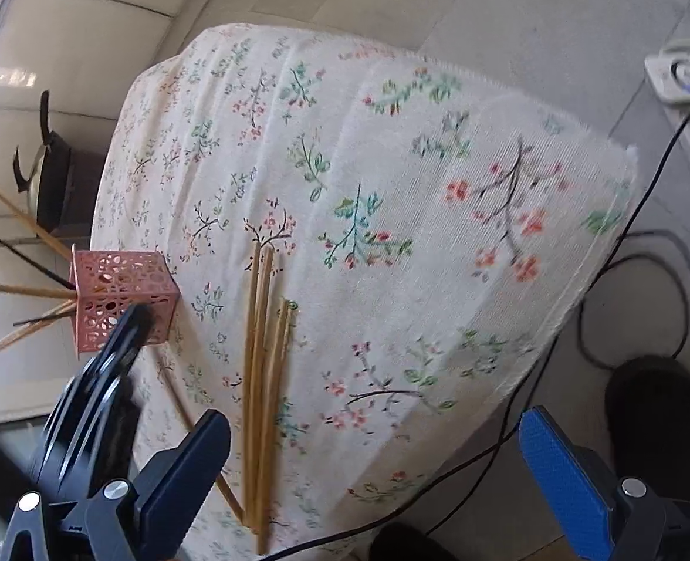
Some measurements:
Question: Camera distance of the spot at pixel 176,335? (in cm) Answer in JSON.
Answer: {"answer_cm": 31.9}

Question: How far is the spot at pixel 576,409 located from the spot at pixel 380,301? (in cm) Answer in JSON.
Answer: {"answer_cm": 30.7}

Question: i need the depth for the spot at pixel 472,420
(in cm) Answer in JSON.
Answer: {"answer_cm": 15.0}

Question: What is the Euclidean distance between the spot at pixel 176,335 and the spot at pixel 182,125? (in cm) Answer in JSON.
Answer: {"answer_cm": 21.3}

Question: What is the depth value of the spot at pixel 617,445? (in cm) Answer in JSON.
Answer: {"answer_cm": 25.9}

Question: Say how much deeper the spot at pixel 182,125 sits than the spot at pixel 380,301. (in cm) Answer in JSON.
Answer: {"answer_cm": 15.2}

